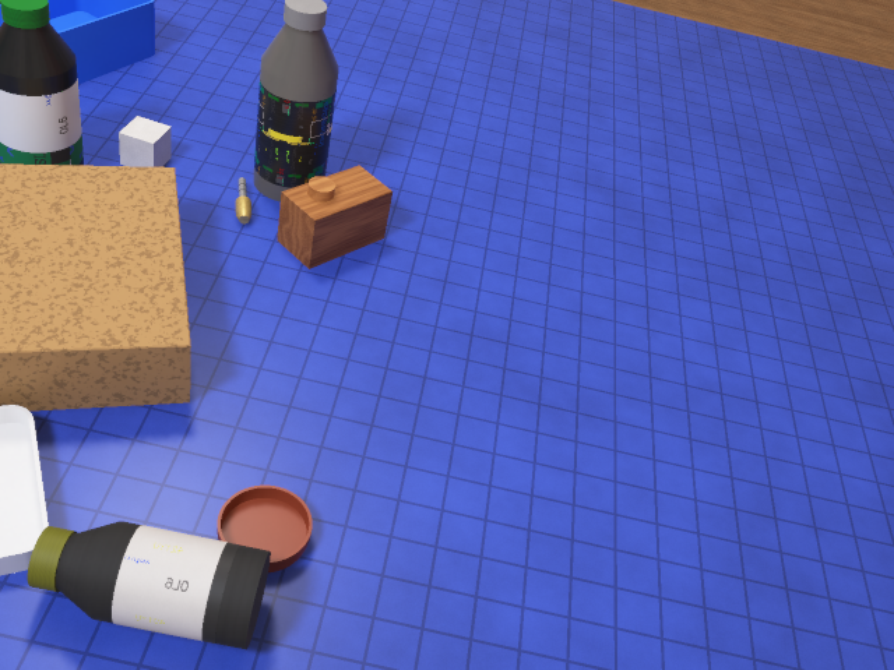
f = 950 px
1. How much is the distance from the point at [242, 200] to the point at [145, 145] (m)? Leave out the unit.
0.087
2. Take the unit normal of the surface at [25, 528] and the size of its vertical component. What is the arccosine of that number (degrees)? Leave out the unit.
0
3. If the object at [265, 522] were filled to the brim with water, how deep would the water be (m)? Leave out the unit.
0.009
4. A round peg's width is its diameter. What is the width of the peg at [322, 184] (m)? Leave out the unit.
0.020
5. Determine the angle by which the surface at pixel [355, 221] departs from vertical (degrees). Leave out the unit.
0
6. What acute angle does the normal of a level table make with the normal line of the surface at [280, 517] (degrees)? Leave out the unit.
0
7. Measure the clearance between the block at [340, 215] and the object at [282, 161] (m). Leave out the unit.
0.028
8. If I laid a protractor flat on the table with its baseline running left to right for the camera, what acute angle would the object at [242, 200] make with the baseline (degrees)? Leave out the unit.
79
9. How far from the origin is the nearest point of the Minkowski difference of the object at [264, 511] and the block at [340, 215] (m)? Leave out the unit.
0.211
